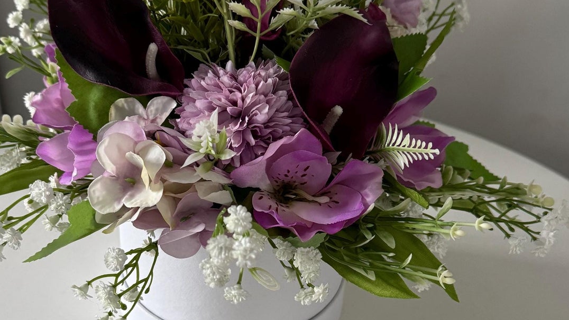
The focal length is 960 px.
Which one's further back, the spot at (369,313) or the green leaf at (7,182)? the spot at (369,313)
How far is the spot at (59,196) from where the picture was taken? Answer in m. 0.498 meters
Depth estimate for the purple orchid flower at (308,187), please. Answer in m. 0.479 meters
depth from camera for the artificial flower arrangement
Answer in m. 0.467 meters
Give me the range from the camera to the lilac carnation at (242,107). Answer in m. 0.467 meters
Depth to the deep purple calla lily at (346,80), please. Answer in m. 0.475 meters
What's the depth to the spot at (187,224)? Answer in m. 0.477 meters
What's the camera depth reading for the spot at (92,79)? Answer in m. 0.469 meters
